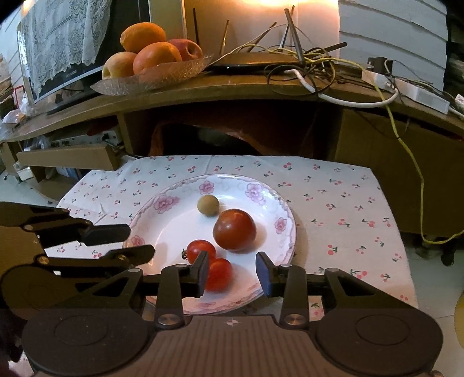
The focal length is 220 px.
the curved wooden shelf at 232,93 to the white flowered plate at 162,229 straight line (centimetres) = 22
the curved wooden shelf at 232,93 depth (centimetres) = 29
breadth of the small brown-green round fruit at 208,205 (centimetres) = 3
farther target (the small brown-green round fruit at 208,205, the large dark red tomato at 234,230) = small brown-green round fruit
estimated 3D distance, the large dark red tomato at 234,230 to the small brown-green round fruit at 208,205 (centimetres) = 6
